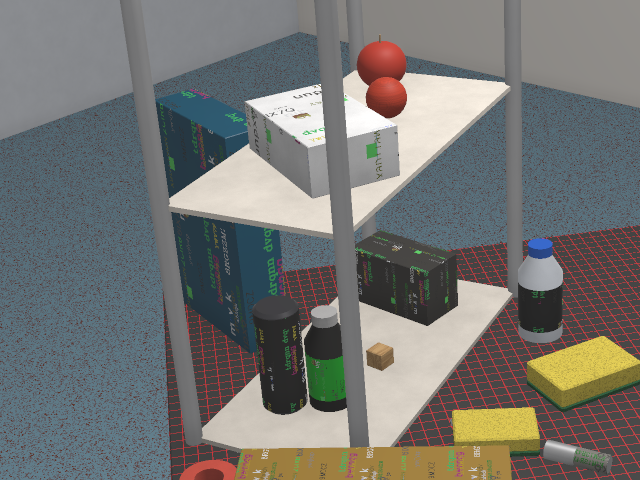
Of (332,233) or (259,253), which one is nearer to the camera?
(332,233)

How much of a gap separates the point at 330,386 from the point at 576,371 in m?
0.284

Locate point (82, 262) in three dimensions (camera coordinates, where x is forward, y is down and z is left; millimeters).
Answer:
(3801, 68, 715)

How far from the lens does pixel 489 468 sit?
1260 millimetres

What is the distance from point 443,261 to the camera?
1.616 m

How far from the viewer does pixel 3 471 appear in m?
2.867

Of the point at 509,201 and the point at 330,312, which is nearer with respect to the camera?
the point at 330,312

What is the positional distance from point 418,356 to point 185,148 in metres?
0.390

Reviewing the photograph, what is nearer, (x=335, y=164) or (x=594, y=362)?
(x=335, y=164)

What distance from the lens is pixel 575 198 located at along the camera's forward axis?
155.04 inches

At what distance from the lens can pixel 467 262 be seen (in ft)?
5.872

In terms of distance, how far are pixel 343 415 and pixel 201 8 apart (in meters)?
4.079

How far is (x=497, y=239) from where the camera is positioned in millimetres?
3725

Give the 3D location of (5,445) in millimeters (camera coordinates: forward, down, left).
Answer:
(2960, 482, 737)

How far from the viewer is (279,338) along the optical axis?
1.420 m

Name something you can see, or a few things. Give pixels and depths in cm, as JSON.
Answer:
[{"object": "box", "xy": [302, 144], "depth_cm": 128.5}, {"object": "block", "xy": [380, 356], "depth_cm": 152.8}]

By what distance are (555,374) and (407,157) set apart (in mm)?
311

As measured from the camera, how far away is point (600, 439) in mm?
1389
